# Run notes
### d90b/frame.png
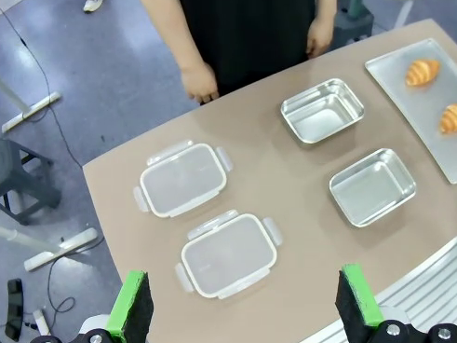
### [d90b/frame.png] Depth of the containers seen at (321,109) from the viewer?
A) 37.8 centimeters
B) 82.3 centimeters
B

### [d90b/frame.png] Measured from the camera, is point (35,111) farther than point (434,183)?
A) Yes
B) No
A

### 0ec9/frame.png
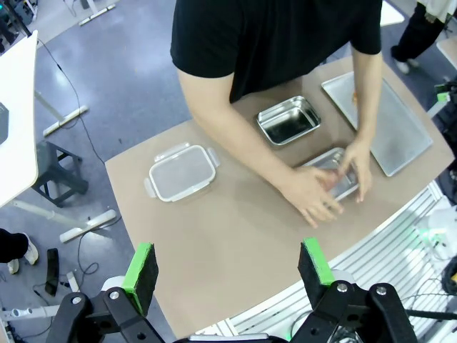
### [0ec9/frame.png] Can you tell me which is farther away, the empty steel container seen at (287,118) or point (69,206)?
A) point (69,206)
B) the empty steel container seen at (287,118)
A

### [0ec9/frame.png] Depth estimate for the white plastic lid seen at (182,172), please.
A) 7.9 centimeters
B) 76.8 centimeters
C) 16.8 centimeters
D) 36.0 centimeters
B

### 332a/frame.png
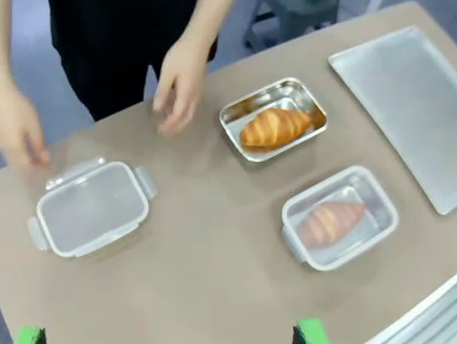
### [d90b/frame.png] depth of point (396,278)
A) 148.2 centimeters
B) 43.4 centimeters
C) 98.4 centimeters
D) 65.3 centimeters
D

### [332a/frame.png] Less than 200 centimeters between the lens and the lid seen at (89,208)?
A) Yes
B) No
A

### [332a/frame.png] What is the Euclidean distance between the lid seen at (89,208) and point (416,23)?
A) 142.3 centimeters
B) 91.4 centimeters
B

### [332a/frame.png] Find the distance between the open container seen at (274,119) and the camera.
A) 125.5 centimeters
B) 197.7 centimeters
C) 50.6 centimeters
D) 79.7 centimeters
D

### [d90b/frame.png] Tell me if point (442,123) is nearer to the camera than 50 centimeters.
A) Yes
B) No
B

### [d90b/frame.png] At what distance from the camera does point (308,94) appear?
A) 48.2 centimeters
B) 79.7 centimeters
B

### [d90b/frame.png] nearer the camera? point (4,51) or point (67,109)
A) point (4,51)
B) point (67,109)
B

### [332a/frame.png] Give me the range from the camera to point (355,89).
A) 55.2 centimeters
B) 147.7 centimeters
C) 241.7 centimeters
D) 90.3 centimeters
D

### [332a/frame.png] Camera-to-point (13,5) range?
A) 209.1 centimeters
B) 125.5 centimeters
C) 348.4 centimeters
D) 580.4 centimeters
A

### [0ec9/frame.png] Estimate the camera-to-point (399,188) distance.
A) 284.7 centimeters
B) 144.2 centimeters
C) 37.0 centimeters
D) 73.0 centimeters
D

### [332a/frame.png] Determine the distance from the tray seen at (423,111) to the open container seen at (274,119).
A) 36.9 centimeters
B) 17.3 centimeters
A

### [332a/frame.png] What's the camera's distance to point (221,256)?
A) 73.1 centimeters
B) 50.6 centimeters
A

